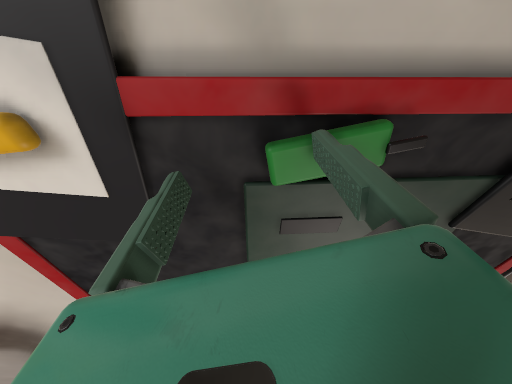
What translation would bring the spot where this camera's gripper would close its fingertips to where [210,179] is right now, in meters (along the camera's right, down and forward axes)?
(-0.036, 0.010, 0.029)

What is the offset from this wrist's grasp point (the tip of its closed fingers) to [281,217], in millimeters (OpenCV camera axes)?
(36, 50, 57)

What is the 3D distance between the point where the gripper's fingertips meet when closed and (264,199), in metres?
0.052

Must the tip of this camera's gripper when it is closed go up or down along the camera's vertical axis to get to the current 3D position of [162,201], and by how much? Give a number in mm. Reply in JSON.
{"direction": "down", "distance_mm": 28}

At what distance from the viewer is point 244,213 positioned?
0.665ft

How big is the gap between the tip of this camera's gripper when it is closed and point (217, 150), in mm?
31

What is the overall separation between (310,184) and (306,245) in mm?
98

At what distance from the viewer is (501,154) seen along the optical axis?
6.84 inches

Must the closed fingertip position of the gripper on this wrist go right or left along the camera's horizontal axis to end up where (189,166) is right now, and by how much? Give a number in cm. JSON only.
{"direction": "left", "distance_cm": 5.3}

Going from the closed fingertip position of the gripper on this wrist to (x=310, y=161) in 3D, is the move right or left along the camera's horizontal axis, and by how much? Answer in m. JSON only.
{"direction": "right", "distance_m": 0.052}

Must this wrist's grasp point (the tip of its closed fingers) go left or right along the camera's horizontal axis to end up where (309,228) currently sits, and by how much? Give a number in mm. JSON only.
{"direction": "right", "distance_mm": 69}

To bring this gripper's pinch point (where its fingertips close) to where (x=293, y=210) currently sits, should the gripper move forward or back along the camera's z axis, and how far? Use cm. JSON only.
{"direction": "forward", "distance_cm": 5.1}

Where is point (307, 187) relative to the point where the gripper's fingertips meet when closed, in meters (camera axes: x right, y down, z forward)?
(0.058, 0.018, 0.033)

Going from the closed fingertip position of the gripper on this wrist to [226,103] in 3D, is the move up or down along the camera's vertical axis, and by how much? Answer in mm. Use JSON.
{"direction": "up", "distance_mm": 42}

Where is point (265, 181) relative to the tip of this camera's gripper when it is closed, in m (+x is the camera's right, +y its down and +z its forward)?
(0.016, 0.012, 0.031)

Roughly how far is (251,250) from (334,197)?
4.80 inches

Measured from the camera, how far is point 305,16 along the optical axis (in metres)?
0.113

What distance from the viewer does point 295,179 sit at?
0.525 ft

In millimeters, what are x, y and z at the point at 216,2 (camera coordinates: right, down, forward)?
(-23, -113, 108)

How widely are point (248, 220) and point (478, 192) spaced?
24.9 centimetres
